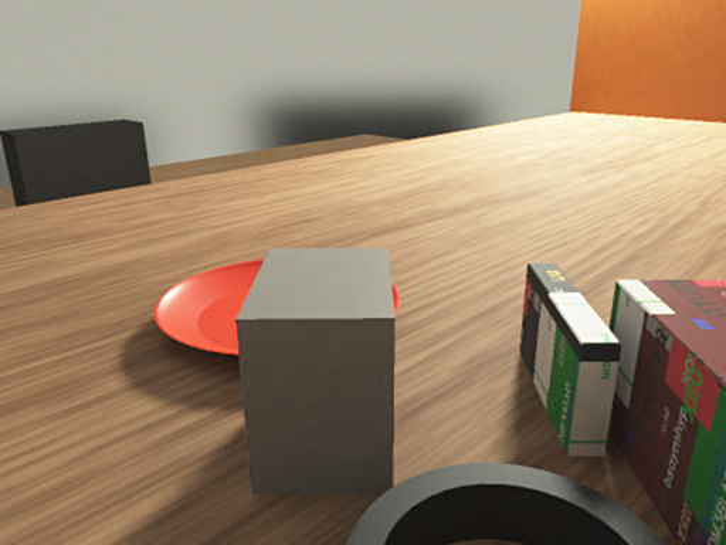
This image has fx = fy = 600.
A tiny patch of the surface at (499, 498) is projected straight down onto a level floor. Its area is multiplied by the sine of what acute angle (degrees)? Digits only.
0

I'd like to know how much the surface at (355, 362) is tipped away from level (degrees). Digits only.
90

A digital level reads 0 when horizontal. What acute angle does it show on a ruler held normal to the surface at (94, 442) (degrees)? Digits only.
90

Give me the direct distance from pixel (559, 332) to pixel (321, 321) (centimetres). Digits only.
11.5

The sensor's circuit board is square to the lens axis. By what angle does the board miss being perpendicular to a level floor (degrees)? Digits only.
21

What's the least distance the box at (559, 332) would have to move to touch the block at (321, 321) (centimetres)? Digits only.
7.4

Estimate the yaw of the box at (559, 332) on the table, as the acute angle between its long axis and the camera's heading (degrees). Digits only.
2

